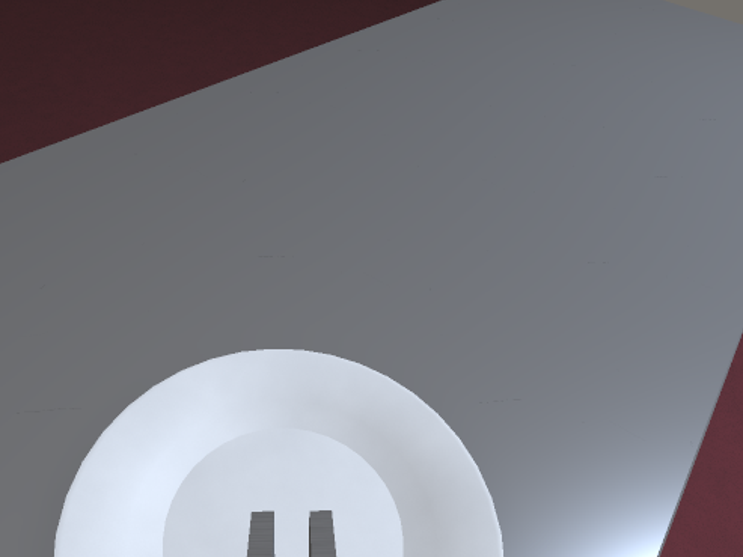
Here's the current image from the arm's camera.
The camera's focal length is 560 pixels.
How far do I shift left or right to line up with the plate located at (288,459) (centimeters)? Return JSON. Count right as positive.
Answer: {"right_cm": -0.4}
How far do I shift left or right to line up with the spot at pixel (237,283) (centimeters)? Return JSON. Positive means right.
Answer: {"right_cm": -4.4}
Robot, how far forward along the approach axis is the plate located at (288,459) from your fingertips (centimeters)? Return JSON.
Answer: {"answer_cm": 18.9}
How much more forward travel do the fingers need to be level with the spot at pixel (237,283) (centimeters)? Return JSON.
Answer: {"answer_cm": 33.0}
